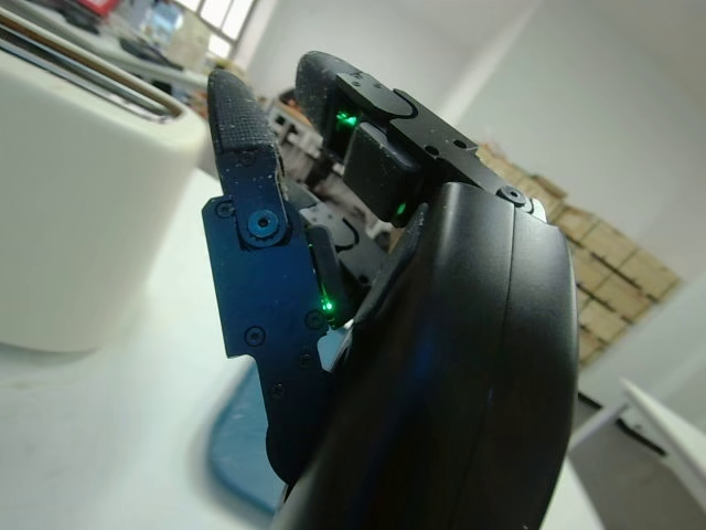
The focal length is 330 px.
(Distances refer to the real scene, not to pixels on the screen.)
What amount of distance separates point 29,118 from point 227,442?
0.222 meters

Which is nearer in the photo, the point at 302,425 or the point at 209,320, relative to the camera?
the point at 302,425

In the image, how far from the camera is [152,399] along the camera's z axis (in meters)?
0.233

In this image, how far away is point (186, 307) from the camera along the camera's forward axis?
0.320m

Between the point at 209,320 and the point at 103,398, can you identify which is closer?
the point at 103,398

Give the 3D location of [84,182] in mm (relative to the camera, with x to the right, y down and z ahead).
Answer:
(-131, -39, 168)

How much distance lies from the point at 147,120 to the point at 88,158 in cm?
3.4

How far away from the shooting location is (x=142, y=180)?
18.0 cm

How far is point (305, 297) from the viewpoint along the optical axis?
0.072 metres

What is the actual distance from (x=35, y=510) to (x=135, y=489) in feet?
0.153

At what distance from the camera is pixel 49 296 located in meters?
0.197

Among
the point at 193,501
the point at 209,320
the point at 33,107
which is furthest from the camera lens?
the point at 209,320

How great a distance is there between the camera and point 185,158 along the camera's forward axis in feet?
0.640

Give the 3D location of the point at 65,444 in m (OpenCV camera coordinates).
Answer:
(-0.159, 0.107, 0.187)

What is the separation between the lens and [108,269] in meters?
0.202

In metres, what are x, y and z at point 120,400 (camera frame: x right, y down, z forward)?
(-0.149, 0.095, 0.222)

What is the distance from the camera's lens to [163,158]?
0.592 feet

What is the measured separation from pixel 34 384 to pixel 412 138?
0.264 metres

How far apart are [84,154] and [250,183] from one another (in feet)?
0.459

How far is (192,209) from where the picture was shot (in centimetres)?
47.4

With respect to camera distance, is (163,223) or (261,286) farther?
(163,223)

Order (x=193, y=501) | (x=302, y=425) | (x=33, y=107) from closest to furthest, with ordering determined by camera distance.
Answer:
(x=302, y=425) → (x=33, y=107) → (x=193, y=501)
